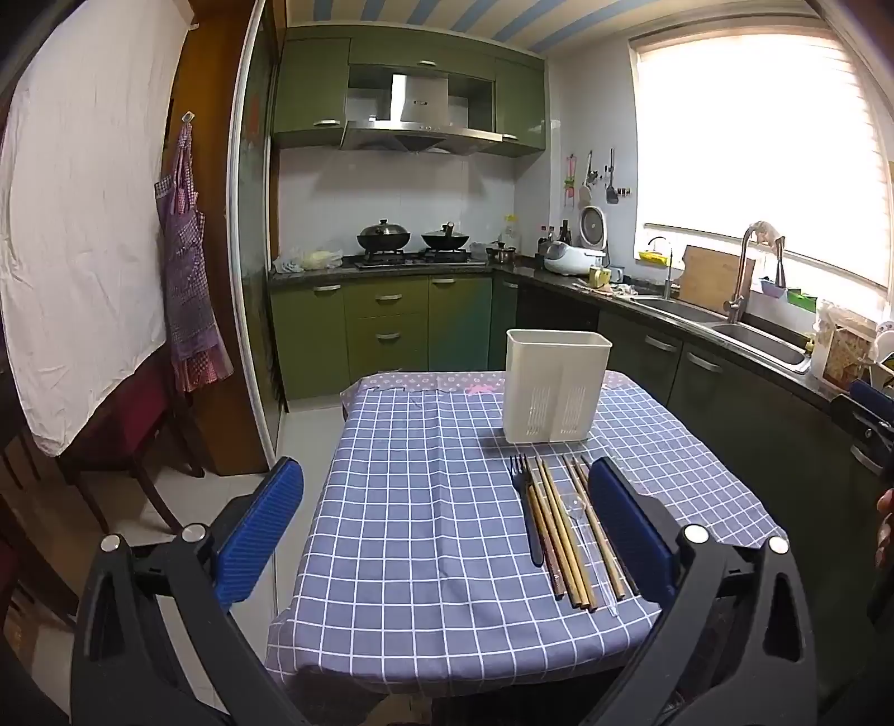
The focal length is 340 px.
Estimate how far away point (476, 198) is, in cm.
232.6
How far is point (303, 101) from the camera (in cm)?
137.8
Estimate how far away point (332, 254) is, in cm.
187.6
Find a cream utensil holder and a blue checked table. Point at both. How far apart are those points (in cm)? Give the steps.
Cream utensil holder: at (555, 386), depth ~ 45.3 cm
Blue checked table: at (424, 530), depth ~ 34.1 cm
Offset in the image plane ~ 22.9 cm
Depth offset = 45.3 - 34.1 = 11.2 cm
Straight-line distance = sqrt(offset in the image plane**2 + depth offset**2) = sqrt(22.9**2 + 11.2**2) = 25.5 cm
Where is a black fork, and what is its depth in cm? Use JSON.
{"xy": [527, 509], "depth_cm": 36.8}
